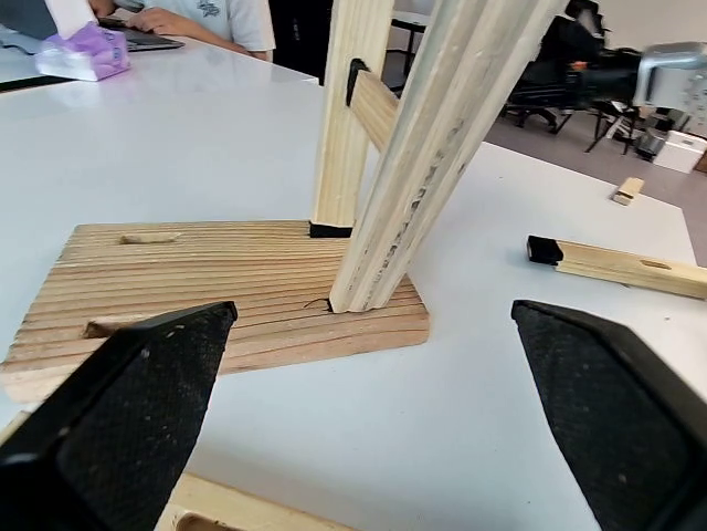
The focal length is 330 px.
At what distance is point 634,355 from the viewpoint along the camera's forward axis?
0.06 meters

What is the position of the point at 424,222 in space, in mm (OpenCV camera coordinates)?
(31, -33, 170)

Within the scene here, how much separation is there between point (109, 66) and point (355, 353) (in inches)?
26.78

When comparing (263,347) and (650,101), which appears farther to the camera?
(650,101)

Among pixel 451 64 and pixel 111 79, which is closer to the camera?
pixel 451 64

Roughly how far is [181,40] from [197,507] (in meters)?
1.09

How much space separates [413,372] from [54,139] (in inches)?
18.75

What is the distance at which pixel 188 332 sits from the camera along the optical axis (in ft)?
0.24

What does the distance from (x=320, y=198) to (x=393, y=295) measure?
9.8 cm

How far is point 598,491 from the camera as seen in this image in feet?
0.20

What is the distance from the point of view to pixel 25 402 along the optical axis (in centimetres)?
17.2

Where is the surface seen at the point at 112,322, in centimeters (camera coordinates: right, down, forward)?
(-14.1, 2.0, 18.7)

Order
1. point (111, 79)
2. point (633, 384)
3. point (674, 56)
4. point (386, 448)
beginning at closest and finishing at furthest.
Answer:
point (633, 384) → point (386, 448) → point (674, 56) → point (111, 79)

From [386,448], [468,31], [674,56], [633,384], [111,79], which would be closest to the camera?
[633,384]

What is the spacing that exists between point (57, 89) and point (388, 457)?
2.274ft

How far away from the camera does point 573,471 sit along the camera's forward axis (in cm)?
7.0

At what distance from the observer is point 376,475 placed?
171mm

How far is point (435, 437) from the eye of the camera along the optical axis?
0.623 feet

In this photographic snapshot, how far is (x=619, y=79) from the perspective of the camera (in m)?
0.38

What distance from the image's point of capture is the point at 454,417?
0.660 feet

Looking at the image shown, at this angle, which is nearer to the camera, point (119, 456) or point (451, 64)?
point (119, 456)

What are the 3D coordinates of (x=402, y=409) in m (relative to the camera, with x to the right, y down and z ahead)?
(0.023, 0.073, 0.199)

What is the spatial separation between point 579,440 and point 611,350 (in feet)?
0.07
